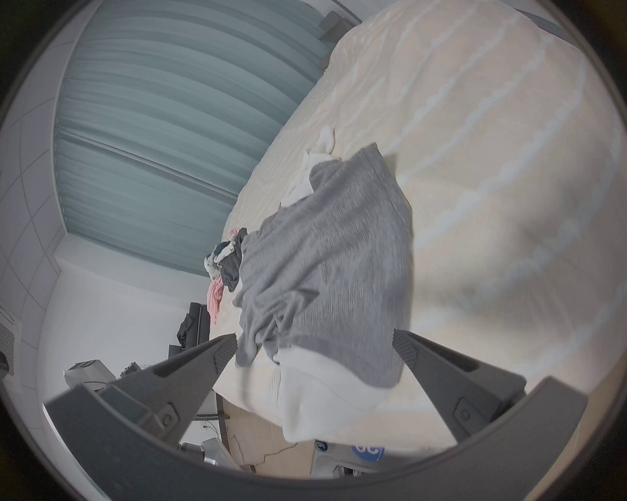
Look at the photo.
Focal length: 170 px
Checking: how far is the spot at column 169, row 223 from my camera right now?
(1) 3126 mm (2) 2197 mm (3) 1544 mm
Answer: 3
The spot at column 207, row 352 is how far from the camera?
(1) 129 mm (2) 584 mm (3) 274 mm (4) 60 mm
Answer: 4
Find the distance between the spot at column 197, row 268 and the spot at column 302, row 305.
(1) 2611 mm (2) 1287 mm
Answer: 1
how far away is the spot at column 274, row 207 from the camera in this shot
(1) 537 mm (2) 157 mm (3) 237 mm (4) 357 mm
Answer: 1
